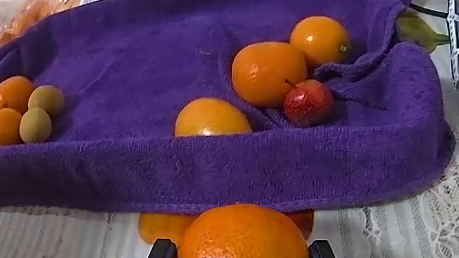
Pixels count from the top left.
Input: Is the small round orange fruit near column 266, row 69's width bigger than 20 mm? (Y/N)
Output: Y
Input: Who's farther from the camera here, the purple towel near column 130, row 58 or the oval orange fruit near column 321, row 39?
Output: the purple towel
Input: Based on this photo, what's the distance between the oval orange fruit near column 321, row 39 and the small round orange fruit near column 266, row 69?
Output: ~40 mm
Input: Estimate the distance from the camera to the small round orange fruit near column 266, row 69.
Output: ~189 mm
